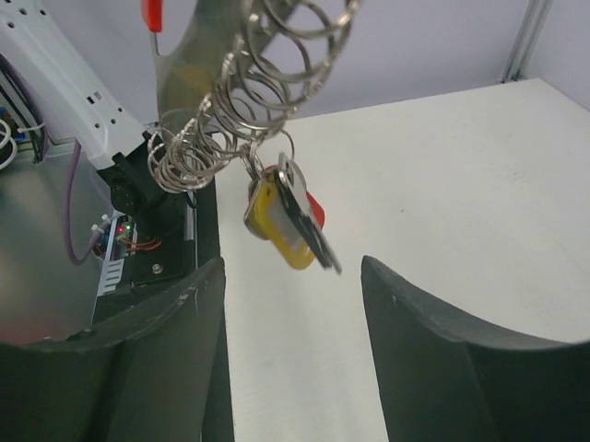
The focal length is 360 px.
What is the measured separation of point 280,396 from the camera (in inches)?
14.59

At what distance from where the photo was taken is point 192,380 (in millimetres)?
97

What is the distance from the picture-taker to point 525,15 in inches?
28.96

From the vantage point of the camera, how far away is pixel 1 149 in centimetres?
64.6

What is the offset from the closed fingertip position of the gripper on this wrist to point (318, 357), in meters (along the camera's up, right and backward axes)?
(-0.128, 0.026, -0.245)

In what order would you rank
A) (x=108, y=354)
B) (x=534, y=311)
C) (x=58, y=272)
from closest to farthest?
1. (x=108, y=354)
2. (x=534, y=311)
3. (x=58, y=272)

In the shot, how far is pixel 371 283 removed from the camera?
12.6cm

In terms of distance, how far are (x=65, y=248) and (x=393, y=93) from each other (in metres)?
0.715

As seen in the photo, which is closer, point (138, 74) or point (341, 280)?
point (341, 280)

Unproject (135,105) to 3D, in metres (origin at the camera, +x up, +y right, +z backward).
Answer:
(0.240, -0.320, -0.713)

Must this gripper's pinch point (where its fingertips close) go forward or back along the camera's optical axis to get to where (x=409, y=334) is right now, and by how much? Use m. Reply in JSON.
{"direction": "back", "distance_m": 0.064}

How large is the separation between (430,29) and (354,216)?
1.540 ft

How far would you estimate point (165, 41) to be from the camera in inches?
25.20

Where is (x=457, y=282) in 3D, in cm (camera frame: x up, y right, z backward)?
(-7.0, 20.0, -44.4)

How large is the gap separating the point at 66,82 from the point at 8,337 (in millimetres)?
316

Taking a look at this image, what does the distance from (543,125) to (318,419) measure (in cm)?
64.0

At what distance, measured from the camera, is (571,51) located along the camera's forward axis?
0.680m

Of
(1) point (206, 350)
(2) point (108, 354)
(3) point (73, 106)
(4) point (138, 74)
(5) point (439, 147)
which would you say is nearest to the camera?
(2) point (108, 354)

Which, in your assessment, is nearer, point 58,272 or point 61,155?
point 58,272

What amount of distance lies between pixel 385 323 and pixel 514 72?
36.64 inches

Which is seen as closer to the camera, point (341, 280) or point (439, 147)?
point (341, 280)

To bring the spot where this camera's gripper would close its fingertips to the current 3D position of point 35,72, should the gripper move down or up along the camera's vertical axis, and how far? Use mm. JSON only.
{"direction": "up", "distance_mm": 169}

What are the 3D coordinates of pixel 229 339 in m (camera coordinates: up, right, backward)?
(-0.132, -0.078, -0.418)

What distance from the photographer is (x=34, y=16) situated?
34.2 centimetres

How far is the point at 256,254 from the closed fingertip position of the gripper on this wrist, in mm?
353

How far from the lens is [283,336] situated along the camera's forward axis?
1.357 feet

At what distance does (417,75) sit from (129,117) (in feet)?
2.085
